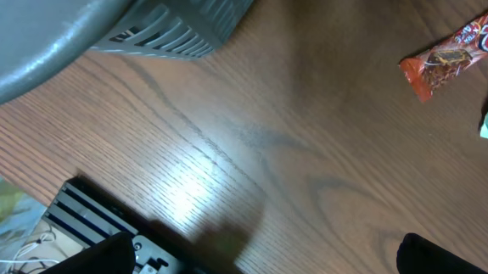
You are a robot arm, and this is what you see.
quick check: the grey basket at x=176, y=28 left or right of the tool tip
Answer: In this image, the grey basket at x=176, y=28 sits on the gripper's left.
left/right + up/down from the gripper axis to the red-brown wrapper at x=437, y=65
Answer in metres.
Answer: In the gripper frame, pointing the fingers straight at the red-brown wrapper at x=437, y=65 calls for a shift of 0.191 metres right and 0.024 metres up.
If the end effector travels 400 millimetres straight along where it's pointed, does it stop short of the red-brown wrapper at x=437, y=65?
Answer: No.
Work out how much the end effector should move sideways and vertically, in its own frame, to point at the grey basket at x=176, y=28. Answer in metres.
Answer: Aligning the claw with the grey basket at x=176, y=28 in the tool frame takes 0.047 metres left and 0.067 metres up.
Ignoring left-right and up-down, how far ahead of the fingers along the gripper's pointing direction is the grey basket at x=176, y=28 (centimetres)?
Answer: The forward offset of the grey basket at x=176, y=28 from the gripper's fingertips along the gripper's axis is 9.0 centimetres.
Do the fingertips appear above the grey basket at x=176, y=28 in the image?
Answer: No.
